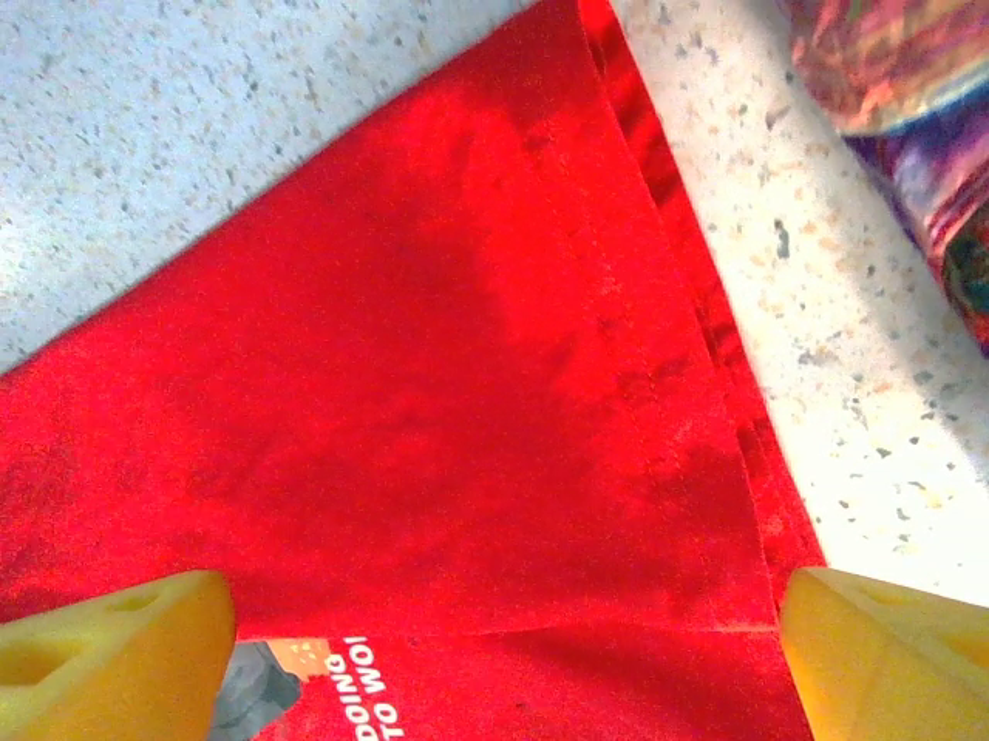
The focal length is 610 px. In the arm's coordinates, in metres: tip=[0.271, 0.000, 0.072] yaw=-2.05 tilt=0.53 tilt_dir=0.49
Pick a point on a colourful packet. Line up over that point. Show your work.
Colourful packet: at (912, 125)
Going straight down, the gripper lands at: (616, 477)
Gap right in the picture: about 0.052 m
Gap up in the picture: about 0.070 m
Picture right, in the arm's axes = (cos(yaw), sin(yaw)) = (cos(-2.05), sin(-2.05)) = (-0.461, -0.887)
Picture up, in the arm's axes = (-sin(yaw), cos(yaw)) = (0.887, -0.461)
Move = gap right * picture right + gap up * picture up = 0.052 * (-0.461, -0.887) + 0.070 * (0.887, -0.461) = (0.038, -0.078) m
Target = tip + move = (0.271, 0.000) + (0.038, -0.078) = (0.309, -0.078) m
Length of the move = sqrt(0.038^2 + (-0.078)^2) = 0.087 m
Already lined up (within 0.02 m)? 0.087 >= 0.02, so no
